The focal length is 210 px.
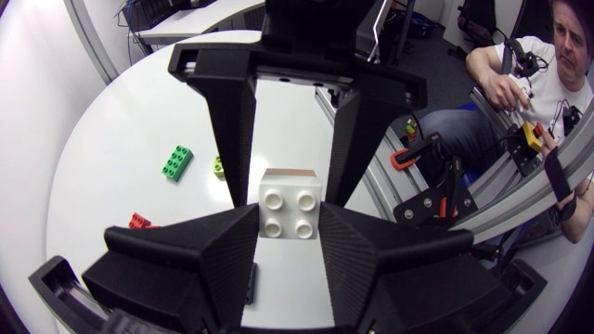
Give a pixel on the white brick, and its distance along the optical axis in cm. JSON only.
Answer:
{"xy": [290, 201], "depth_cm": 10.3}

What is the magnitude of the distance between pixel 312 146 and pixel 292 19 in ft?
0.960

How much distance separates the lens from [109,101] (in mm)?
512

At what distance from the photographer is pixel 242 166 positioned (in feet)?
0.344

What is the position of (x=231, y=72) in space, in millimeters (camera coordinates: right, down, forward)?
(-26, -37, 93)

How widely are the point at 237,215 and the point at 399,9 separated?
278.4cm

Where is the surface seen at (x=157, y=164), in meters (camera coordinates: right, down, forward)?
(-0.261, 0.028, 0.367)

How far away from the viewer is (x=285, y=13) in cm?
8.2

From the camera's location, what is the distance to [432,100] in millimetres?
1412

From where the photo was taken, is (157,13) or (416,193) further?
(157,13)

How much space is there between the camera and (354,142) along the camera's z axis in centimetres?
9.9

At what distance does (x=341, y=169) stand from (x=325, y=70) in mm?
54

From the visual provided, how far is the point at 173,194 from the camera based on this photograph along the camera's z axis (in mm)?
331

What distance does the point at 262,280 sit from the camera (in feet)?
0.832

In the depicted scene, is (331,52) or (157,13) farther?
(157,13)

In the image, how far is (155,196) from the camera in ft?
1.082

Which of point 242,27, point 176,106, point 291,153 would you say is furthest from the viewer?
point 242,27

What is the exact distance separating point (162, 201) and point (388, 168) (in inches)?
15.07
